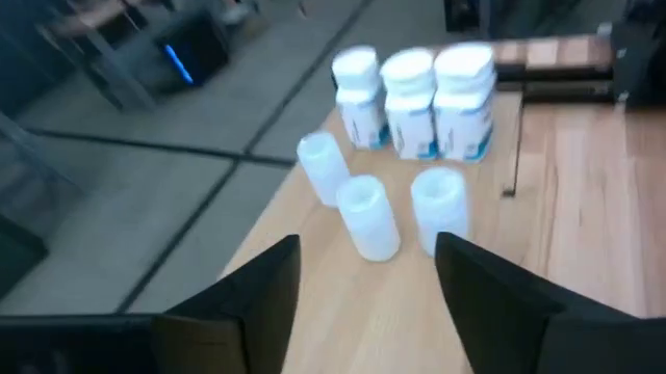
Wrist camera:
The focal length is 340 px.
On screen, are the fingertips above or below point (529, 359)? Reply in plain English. In the 2D image, the fingertips are above point (529, 359).
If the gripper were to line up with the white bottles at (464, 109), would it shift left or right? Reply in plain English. To grasp the white bottles at (464, 109), the jaws have to slide right.
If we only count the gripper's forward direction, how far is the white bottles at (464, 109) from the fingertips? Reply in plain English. The axial distance from the jaws to the white bottles at (464, 109) is 15.5 cm.
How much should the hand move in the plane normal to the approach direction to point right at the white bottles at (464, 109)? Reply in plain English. Aligning the claw with the white bottles at (464, 109) in the gripper's frame takes 8.3 cm to the right and 2.7 cm up.
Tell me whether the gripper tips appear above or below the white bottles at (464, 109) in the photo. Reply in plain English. The gripper tips appear below the white bottles at (464, 109) in the photo.
